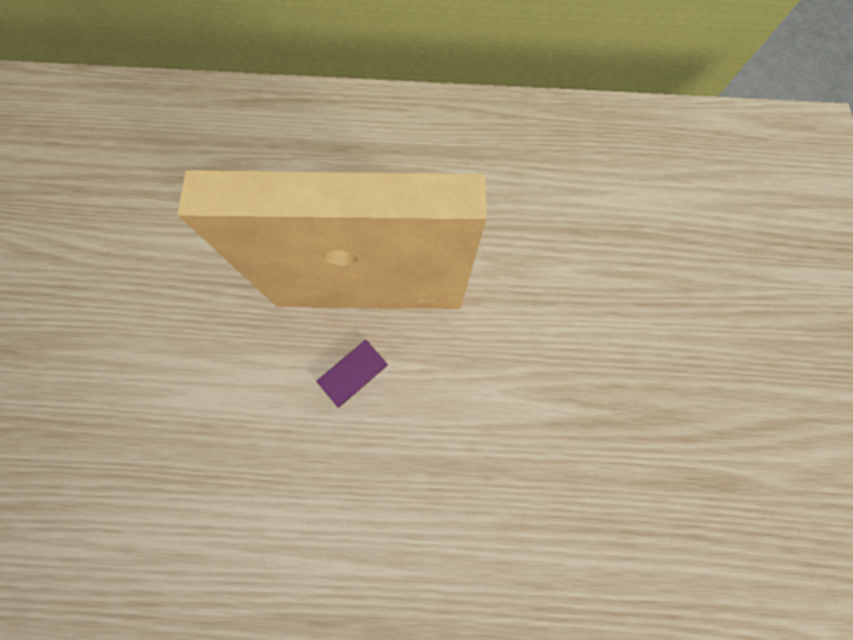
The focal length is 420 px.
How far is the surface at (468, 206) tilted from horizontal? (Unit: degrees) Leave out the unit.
0
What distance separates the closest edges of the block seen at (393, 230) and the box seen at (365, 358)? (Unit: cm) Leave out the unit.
3.6
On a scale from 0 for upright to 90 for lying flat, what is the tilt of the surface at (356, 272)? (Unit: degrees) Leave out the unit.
0
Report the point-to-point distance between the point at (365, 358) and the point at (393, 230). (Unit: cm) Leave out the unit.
17.5
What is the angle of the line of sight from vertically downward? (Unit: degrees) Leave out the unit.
16
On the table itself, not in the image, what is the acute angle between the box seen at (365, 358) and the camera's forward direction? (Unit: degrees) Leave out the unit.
46
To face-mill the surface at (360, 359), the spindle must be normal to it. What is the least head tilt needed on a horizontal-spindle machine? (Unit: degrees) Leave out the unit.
90
